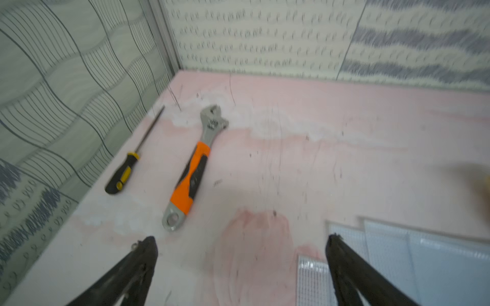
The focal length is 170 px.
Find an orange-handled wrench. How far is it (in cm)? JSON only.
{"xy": [195, 169], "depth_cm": 23.1}
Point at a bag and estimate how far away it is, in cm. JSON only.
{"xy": [424, 259], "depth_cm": 16.8}
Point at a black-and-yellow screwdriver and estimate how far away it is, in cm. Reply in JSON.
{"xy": [127, 172], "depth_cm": 23.9}
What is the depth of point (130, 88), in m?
0.337
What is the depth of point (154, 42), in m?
0.383
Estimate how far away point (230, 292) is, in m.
0.164
